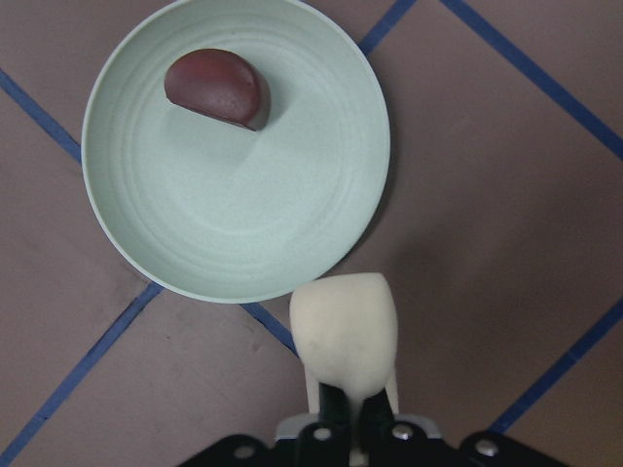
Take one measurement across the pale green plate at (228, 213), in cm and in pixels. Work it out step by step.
True size ≈ 19.8 cm
Edge pixels: (83, 151), (388, 151)
Size in pixels = 388 - 83 = 305 px
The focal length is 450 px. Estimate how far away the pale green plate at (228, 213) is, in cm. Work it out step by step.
Depth = focal length * true size / size in pixels = 450 * 19.8 / 305 = 29.2 cm
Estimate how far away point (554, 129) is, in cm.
28.9
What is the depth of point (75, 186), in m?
0.324
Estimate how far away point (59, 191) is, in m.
0.325
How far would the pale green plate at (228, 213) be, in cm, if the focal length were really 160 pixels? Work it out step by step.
Depth = focal length * true size / size in pixels = 160 * 19.8 / 305 = 10.4 cm
